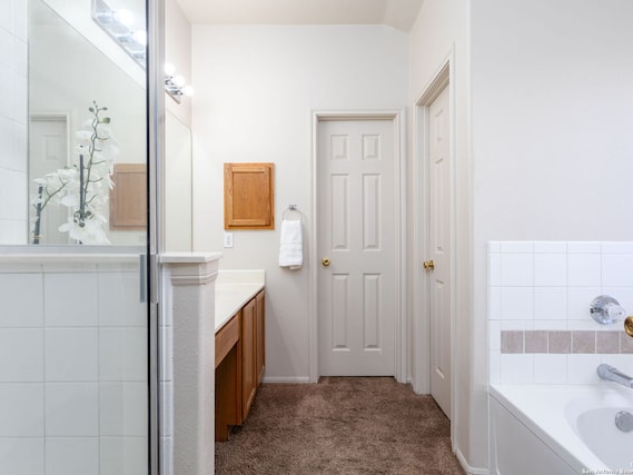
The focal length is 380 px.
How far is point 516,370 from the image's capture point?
1674 mm

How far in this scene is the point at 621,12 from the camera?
1673 mm

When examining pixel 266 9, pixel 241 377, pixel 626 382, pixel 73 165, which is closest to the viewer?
pixel 73 165

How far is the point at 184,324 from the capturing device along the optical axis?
3.67 feet

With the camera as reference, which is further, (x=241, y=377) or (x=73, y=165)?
(x=241, y=377)

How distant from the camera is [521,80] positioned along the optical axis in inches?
65.7

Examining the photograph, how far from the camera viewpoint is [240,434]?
6.84 feet

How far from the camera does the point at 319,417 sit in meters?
2.28

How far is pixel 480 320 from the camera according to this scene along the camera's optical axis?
1684mm

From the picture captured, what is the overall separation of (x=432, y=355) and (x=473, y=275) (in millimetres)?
1127

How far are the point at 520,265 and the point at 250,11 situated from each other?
2.42 m

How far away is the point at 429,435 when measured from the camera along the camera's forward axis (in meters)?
2.08

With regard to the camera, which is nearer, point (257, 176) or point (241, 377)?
point (241, 377)

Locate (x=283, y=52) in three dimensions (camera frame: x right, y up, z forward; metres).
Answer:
(-0.25, 1.39, 2.86)

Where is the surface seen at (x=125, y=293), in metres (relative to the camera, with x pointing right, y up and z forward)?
(-0.51, -0.15, 1.03)

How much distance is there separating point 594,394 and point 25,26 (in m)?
2.32

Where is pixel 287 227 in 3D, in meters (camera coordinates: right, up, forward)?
(-0.21, 0.07, 2.78)

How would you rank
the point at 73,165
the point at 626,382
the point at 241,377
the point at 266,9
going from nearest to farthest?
the point at 73,165 < the point at 626,382 < the point at 241,377 < the point at 266,9

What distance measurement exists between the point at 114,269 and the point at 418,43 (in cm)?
246

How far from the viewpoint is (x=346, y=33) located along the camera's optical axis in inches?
112

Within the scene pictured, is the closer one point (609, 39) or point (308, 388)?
point (609, 39)

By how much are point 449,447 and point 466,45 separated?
197 cm

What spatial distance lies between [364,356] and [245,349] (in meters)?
1.18
